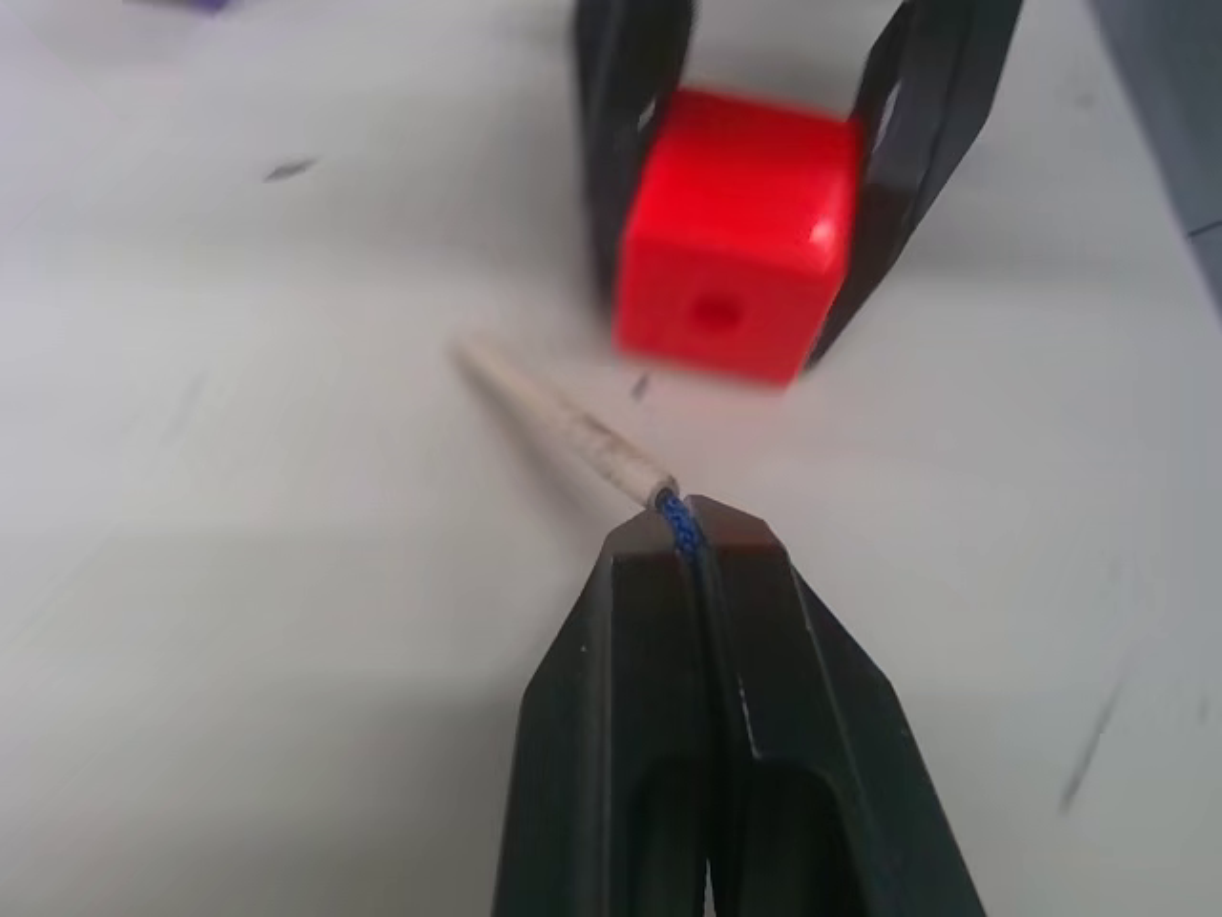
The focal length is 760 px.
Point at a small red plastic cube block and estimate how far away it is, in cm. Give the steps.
Location: (739, 220)
Edge pixels: (631, 212), (847, 260)
Span in pixels = sqrt((847 - 631)**2 + (260 - 212)**2) = 221 px
Physical span ~ 3.0 cm
Distance = focal length * physical span / span in pixels = 760 * 3.0 / 221 = 10.3 cm
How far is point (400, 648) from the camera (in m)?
0.099
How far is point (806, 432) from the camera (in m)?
0.119
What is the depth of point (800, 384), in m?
0.123
